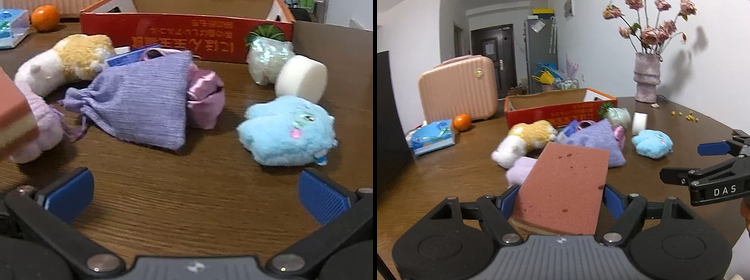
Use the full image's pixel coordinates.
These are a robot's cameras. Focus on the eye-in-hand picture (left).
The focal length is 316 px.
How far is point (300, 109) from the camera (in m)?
0.277
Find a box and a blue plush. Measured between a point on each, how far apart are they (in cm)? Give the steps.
Box: at (187, 33), depth: about 45.2 cm
Blue plush: at (288, 131), depth: about 25.5 cm
Difference in the image plane: about 15.0 cm
Depth difference = 45.2 - 25.5 = 19.7 cm
Distance = sqrt(difference in the image plane^2 + depth difference^2) = sqrt(15.0^2 + 19.7^2) = 24.8 cm
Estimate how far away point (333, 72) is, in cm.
45.9
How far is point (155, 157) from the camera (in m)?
0.275
